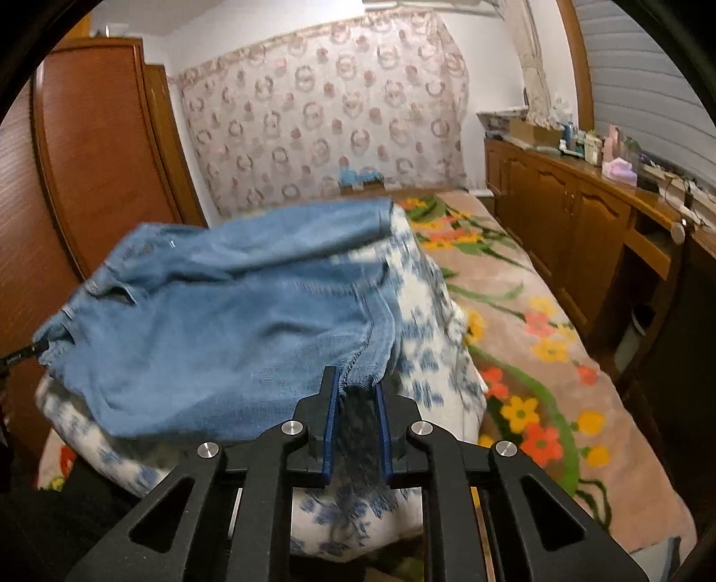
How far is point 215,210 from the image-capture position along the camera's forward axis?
83.95 inches

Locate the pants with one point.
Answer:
(233, 323)

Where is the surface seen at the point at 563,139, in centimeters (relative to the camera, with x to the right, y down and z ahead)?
(118.0, -95.1, 106.9)

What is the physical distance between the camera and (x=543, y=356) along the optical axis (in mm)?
461

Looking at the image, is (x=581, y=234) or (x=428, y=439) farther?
(x=581, y=234)

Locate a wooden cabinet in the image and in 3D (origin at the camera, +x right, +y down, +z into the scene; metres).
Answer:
[577, 224], at (1.018, -0.373, 0.963)

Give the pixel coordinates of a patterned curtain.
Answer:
(322,117)

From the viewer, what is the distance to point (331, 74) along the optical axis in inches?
58.16

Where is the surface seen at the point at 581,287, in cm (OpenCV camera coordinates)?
(104.8, -7.9, 100.3)

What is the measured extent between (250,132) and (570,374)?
2.33m

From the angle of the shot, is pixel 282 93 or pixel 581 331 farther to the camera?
pixel 282 93

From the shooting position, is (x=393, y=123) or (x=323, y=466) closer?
(x=323, y=466)

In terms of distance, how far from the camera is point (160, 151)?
101.7 centimetres

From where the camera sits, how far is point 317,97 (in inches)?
62.61

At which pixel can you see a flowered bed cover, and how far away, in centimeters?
[537, 323], 53.5 centimeters

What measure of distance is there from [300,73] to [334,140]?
619mm

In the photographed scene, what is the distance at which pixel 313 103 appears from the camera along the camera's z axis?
63.70 inches

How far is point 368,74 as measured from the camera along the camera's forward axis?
1.47 meters

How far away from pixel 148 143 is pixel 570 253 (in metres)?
2.17

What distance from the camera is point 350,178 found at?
75.61 inches
